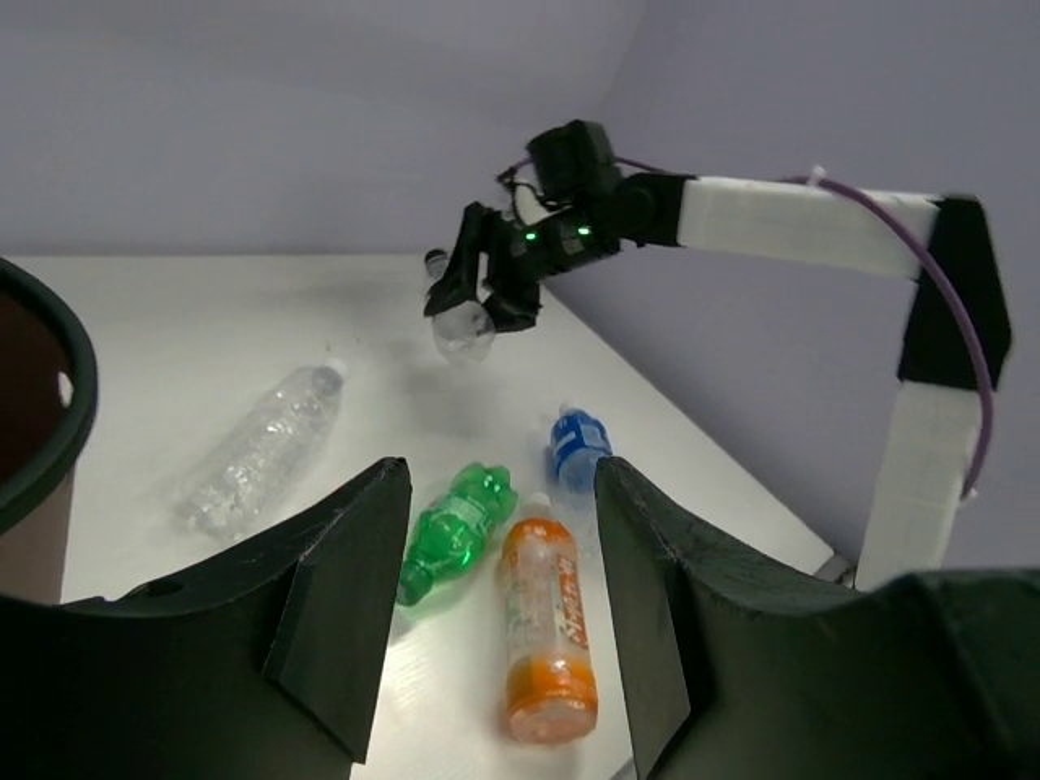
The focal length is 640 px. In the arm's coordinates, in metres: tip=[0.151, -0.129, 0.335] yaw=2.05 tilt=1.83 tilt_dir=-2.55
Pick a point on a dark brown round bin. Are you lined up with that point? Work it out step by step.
Dark brown round bin: pixel (44, 345)
Spot straight below the gripper: below the picture
Offset right in the picture: about -0.165 m
Offset up in the picture: about 0.112 m
Picture right, in the arm's axes = (cos(yaw), sin(yaw)) = (cos(2.05), sin(2.05)) = (-0.461, 0.887)
Picture up, in the arm's axes = (-sin(yaw), cos(yaw)) = (-0.887, -0.461)
Move = offset right * picture right + offset up * picture up = -0.165 * (-0.461, 0.887) + 0.112 * (-0.887, -0.461) = (-0.023, -0.198) m
Target = tip + move = (0.151, -0.129) + (-0.023, -0.198) = (0.128, -0.327) m
Length of the move = sqrt((-0.023)^2 + (-0.198)^2) = 0.199 m
Lined up (within 0.02 m)? 0.199 >= 0.02, so no
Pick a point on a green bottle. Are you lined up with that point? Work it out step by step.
Green bottle: pixel (452, 532)
Spot straight below the gripper: below the picture
Offset right in the picture: about 0.058 m
Offset up in the picture: about 0.238 m
Picture right, in the arm's axes = (cos(yaw), sin(yaw)) = (cos(2.05), sin(2.05)) = (-0.461, 0.887)
Picture up, in the arm's axes = (-sin(yaw), cos(yaw)) = (-0.887, -0.461)
Move = offset right * picture right + offset up * picture up = 0.058 * (-0.461, 0.887) + 0.238 * (-0.887, -0.461) = (-0.238, -0.058) m
Target = tip + move = (0.151, -0.129) + (-0.238, -0.058) = (-0.087, -0.187) m
Length of the move = sqrt((-0.238)^2 + (-0.058)^2) = 0.245 m
Lined up (within 0.02 m)? 0.245 >= 0.02, so no
